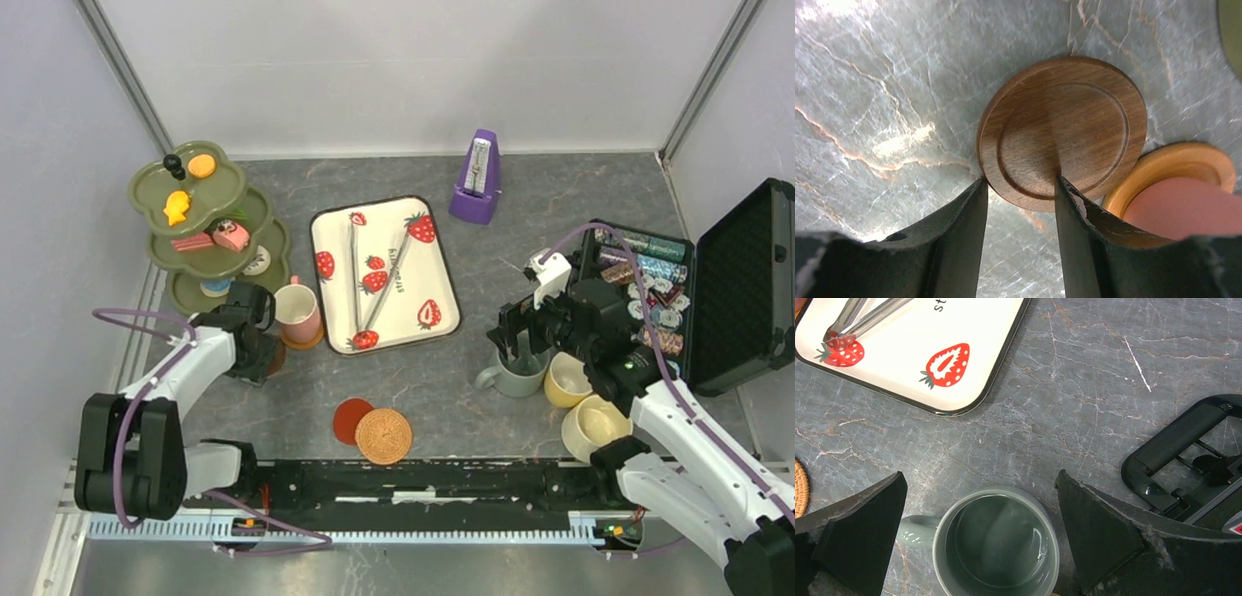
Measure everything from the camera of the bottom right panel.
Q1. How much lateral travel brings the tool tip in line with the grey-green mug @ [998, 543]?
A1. Right by 1.7 cm.

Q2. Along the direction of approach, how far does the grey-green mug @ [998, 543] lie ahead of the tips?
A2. ~1.3 cm.

